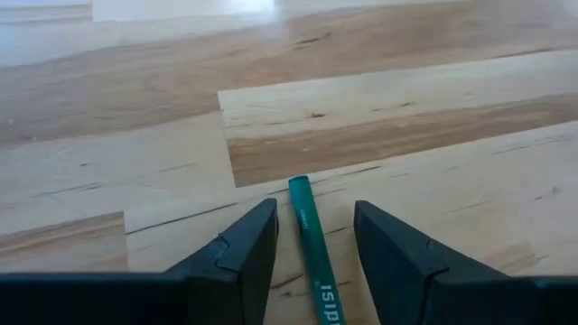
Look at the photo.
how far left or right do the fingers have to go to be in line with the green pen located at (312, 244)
Left by 0.4 centimeters

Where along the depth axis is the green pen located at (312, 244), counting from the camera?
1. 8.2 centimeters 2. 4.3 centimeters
1

